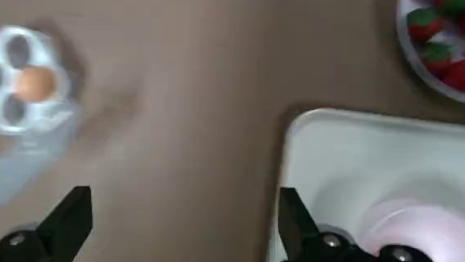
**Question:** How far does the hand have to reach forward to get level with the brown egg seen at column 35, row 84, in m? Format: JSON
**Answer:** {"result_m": 0.177}

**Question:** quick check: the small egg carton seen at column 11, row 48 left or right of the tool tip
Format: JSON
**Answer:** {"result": "left"}

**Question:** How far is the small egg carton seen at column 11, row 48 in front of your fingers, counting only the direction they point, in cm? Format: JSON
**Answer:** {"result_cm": 22.3}

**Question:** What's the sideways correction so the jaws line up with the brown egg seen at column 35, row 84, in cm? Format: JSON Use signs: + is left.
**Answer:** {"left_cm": 17.0}

